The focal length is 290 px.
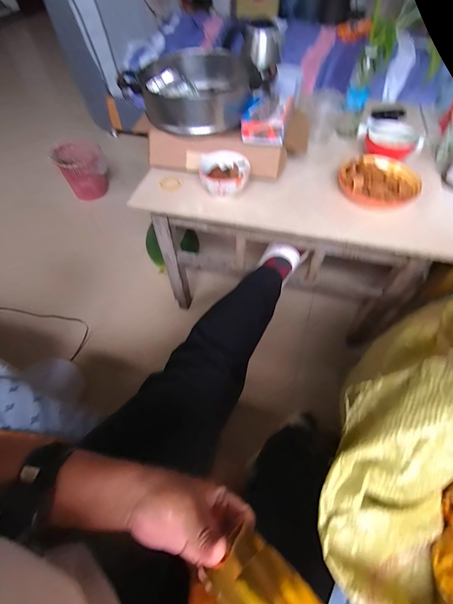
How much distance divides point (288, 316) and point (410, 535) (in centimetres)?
83.5

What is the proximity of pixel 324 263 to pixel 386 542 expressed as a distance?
3.601 ft

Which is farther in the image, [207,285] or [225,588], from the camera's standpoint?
[207,285]

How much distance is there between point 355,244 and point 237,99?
489mm

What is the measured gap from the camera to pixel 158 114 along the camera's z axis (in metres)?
0.774

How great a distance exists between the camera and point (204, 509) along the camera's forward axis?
29.0 cm

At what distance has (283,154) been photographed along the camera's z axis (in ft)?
2.526

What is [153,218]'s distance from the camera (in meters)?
0.780

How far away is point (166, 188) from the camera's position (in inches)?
33.32

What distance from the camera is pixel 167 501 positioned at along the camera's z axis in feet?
0.908

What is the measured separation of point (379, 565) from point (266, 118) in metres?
0.859

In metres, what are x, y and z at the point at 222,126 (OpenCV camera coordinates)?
(-0.011, -0.482, 0.808)

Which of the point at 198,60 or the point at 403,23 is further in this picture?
the point at 198,60

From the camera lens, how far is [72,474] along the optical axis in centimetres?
30.7

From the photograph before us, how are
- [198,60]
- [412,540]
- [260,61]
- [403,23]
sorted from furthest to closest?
[260,61]
[198,60]
[403,23]
[412,540]

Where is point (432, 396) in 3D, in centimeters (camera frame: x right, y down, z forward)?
(17.2, 7.9, 24.6)

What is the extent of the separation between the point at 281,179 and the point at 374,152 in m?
0.282

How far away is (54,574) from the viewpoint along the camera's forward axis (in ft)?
0.754

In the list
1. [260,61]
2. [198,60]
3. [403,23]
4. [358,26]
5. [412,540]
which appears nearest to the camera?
[412,540]

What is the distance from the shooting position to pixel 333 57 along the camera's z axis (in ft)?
5.327

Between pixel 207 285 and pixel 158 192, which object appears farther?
pixel 207 285

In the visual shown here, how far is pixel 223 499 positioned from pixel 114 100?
240.3 cm

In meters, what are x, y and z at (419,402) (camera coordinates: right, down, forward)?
(0.163, 0.085, 0.248)
